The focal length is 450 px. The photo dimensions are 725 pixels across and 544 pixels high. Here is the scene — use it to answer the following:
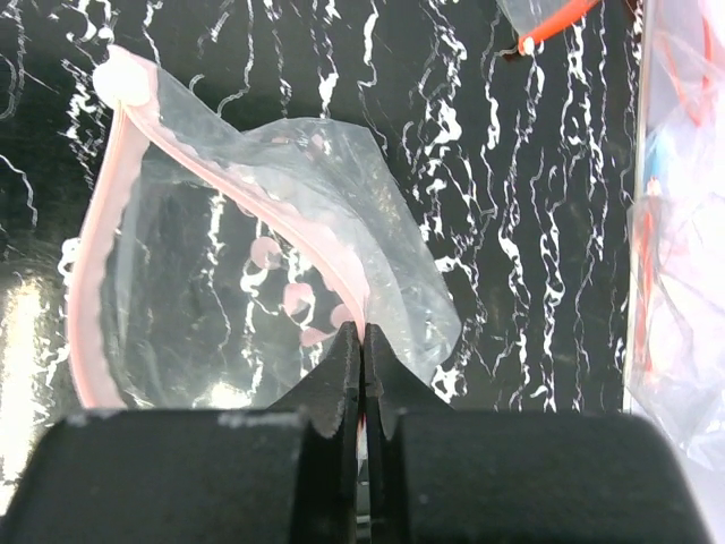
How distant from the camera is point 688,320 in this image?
374 millimetres

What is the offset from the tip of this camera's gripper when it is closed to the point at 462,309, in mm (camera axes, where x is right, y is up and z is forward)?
(98, -14, 296)

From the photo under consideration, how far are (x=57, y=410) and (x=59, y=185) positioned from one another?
0.167 meters

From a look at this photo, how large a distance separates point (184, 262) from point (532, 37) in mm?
420

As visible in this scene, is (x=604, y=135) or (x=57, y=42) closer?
(x=57, y=42)

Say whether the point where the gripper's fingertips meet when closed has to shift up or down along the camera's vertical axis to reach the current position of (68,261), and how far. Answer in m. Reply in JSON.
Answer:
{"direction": "up", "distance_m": 0.031}

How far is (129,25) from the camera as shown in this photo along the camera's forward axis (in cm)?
34.0

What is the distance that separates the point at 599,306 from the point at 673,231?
145 mm

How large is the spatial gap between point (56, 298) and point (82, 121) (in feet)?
0.437

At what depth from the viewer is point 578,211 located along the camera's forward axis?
498 millimetres

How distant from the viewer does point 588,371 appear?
50.4cm

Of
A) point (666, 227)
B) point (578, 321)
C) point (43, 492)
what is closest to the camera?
point (43, 492)

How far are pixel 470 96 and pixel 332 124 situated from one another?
0.503 ft

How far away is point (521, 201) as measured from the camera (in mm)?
471

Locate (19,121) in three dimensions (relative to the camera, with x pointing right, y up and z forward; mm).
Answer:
(-250, 111, 315)

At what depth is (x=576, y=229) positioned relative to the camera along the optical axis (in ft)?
1.630

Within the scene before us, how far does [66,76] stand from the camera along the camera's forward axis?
325 mm

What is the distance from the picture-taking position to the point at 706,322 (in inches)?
13.88

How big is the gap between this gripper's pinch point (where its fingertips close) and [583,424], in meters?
0.117

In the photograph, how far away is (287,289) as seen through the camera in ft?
1.220

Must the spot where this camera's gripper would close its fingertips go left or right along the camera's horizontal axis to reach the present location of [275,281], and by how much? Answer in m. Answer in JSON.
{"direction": "left", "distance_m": 0.074}

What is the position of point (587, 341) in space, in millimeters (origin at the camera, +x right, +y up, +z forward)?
(251, -74, 503)

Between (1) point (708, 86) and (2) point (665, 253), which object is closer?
(2) point (665, 253)

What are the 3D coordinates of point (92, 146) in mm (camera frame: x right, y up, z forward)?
(-207, 98, 331)

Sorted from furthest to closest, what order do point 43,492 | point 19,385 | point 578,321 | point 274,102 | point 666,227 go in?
point 578,321
point 666,227
point 274,102
point 19,385
point 43,492

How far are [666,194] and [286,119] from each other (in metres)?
0.461

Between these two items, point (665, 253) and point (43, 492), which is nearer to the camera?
point (43, 492)
